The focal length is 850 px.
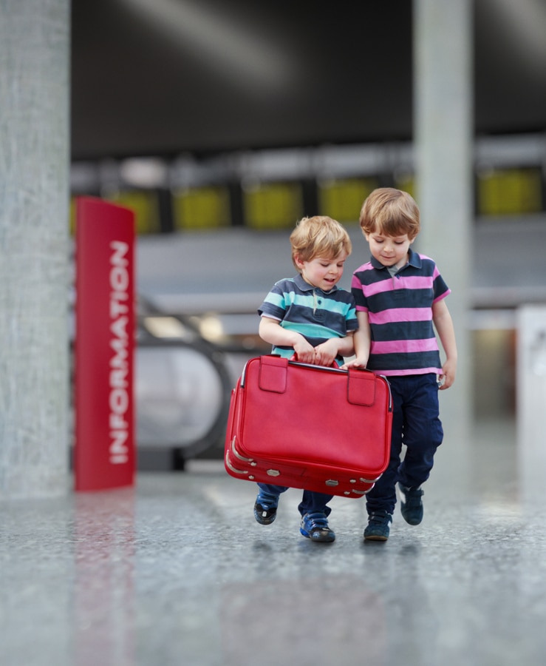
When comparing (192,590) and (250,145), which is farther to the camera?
(250,145)

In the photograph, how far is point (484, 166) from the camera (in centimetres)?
1409

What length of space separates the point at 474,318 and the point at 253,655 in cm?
1358

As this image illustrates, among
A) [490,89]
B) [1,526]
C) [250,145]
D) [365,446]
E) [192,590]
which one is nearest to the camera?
[192,590]

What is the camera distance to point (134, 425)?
202 inches

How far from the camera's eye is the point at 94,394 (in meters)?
4.82

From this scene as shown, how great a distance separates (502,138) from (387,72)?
13.0ft

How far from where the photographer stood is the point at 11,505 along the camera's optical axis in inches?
167

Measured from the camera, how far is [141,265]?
628 inches

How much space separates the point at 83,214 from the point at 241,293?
10.7 m

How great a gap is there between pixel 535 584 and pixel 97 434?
2941 millimetres

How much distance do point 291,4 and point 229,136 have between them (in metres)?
4.93

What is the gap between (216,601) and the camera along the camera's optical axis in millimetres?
2289

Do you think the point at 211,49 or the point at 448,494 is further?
the point at 211,49

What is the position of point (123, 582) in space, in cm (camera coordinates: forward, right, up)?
(250, -44, -73)

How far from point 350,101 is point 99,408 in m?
8.22

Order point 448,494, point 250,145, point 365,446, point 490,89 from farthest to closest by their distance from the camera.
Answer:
point 250,145
point 490,89
point 448,494
point 365,446

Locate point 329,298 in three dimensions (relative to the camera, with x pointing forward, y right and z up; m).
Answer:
(3.07, 0.20, 0.12)

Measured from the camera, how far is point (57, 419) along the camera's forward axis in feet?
15.1

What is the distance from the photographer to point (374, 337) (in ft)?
10.1

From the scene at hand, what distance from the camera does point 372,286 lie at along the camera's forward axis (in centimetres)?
307

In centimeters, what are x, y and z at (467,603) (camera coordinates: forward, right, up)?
(225, 51, -71)

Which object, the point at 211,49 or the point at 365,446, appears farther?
the point at 211,49
